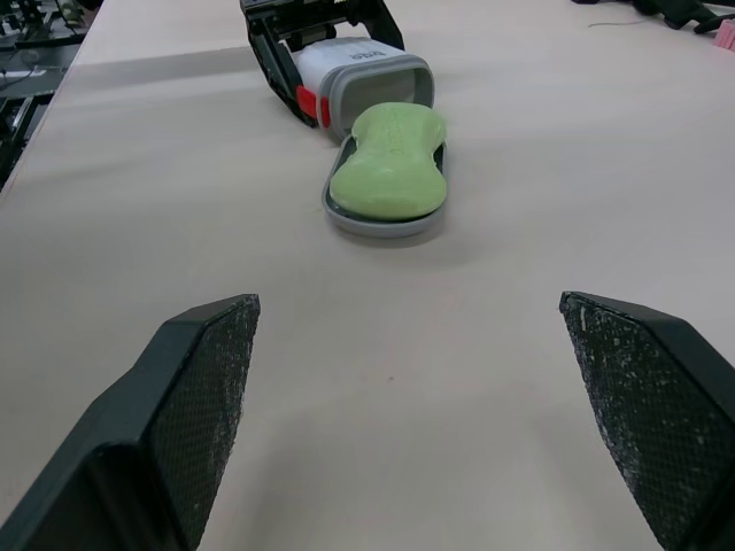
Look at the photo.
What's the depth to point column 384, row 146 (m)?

0.205 meters

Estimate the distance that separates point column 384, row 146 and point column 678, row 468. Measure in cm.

17.0 centimeters

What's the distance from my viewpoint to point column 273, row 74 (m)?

0.279 meters

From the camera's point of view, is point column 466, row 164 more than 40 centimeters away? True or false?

False

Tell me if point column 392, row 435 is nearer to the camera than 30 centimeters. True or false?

True

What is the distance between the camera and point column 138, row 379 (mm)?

63 millimeters

